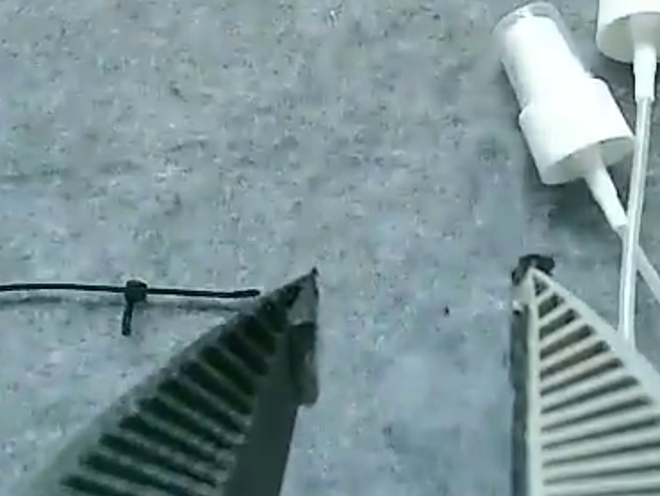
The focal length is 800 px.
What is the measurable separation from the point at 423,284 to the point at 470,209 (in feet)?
0.072

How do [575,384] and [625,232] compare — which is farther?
[625,232]

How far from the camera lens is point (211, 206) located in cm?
21.9

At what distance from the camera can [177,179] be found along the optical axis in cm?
22.4

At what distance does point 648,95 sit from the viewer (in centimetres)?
18.3

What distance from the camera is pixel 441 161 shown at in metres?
0.206

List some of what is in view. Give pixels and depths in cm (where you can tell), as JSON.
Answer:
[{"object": "black cable tie", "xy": [129, 295]}, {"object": "grey carpet", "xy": [129, 22], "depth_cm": 24.3}]

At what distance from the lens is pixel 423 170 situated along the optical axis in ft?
0.677

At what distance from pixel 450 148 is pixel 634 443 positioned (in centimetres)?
12.1

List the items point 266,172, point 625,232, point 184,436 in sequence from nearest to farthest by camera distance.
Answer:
1. point 184,436
2. point 625,232
3. point 266,172

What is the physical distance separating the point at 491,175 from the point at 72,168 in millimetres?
120

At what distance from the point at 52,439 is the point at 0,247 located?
0.058m

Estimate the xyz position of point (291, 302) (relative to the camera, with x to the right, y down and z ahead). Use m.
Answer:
(-0.006, 0.009, 0.132)

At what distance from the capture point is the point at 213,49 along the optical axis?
0.232m

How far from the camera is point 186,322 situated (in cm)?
21.3

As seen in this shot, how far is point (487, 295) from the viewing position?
7.64 inches

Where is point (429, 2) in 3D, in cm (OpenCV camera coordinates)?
(2.7, -6.8, 21.8)

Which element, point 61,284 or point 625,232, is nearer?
point 625,232
